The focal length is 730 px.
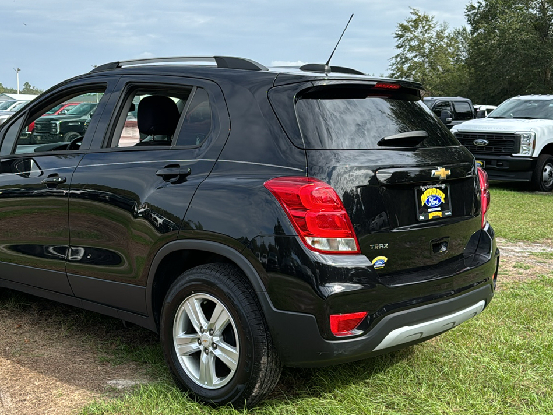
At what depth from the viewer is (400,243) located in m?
3.54

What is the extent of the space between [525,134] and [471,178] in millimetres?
10979

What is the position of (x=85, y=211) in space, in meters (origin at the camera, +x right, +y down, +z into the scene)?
(-1.12, 0.02, 4.23)

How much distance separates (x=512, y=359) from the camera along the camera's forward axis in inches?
174

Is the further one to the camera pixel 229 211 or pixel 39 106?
pixel 39 106

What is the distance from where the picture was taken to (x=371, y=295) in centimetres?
338

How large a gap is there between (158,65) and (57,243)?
4.14ft

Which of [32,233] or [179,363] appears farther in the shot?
[32,233]

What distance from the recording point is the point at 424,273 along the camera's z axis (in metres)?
3.66

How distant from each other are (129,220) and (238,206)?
0.80 metres

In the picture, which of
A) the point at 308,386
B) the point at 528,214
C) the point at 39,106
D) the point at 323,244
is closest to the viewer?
the point at 323,244

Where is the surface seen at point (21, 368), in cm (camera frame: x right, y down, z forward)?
(-150, 95, 420)

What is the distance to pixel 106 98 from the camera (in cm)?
447

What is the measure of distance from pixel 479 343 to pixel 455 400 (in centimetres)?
98

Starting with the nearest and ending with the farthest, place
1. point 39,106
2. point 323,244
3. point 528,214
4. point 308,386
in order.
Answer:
point 323,244, point 308,386, point 39,106, point 528,214

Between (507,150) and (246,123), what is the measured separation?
1187 centimetres

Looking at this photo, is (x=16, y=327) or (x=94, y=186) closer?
(x=94, y=186)

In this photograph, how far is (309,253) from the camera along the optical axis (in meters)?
3.27

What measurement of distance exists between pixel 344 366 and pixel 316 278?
3.94ft

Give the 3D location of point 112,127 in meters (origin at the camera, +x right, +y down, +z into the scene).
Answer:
(-0.99, -0.49, 4.37)

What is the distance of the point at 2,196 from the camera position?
4.84 meters

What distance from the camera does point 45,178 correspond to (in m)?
4.53

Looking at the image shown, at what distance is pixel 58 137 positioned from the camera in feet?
16.3
